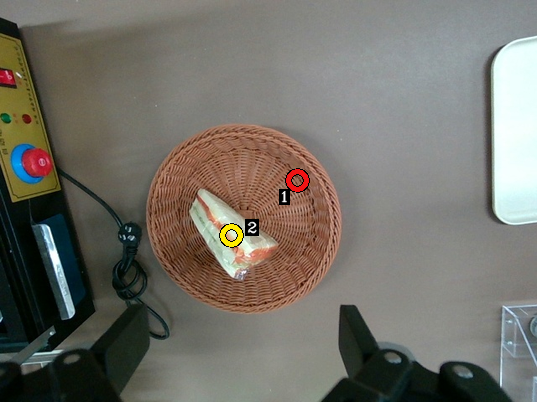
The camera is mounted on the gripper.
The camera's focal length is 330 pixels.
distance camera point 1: Roughly 0.508 m from the viewpoint.
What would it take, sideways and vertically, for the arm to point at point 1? Translate 0.056 m right and 0.033 m up.
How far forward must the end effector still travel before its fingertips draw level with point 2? Around 0.276 m to go.
